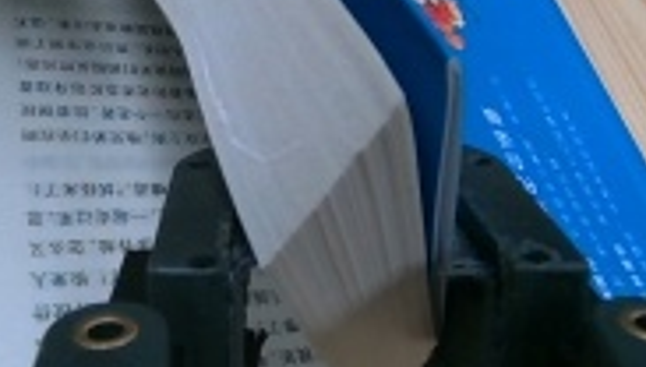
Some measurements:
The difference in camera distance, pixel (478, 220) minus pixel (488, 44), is -118 mm.
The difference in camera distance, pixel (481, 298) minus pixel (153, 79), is -109 mm.
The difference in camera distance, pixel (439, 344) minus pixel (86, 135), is -85 mm.
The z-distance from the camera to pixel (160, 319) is 70 mm.
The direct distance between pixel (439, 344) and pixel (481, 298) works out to 11 mm.
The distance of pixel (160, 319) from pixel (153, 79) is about 127 mm.
